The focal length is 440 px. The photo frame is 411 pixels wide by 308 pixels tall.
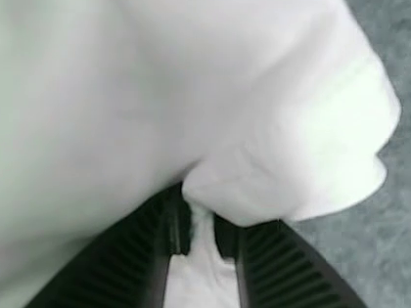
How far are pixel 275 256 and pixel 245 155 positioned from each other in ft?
0.126

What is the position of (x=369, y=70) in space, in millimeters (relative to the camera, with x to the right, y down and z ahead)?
(47, -24, 124)

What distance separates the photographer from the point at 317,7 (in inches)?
4.74

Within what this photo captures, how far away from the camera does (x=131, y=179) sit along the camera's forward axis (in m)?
0.141

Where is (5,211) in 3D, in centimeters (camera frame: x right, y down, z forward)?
(-6.1, 1.7, 14.4)

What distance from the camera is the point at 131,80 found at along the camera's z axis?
131 mm

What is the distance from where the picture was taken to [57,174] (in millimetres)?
139

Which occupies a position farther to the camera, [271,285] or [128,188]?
[128,188]

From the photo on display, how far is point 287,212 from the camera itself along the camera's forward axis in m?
0.129

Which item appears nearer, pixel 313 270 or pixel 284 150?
pixel 313 270

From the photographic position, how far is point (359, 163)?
13.0 centimetres

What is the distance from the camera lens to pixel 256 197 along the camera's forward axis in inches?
5.09

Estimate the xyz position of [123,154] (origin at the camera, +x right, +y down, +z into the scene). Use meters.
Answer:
(-0.025, 0.000, 0.138)

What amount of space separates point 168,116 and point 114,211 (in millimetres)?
34

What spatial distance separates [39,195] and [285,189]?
0.075m

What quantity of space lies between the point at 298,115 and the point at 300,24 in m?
0.026

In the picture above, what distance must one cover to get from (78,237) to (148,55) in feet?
0.199

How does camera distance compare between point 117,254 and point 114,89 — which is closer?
point 117,254

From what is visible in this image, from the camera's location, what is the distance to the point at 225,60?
0.126 metres

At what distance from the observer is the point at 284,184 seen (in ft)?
0.427
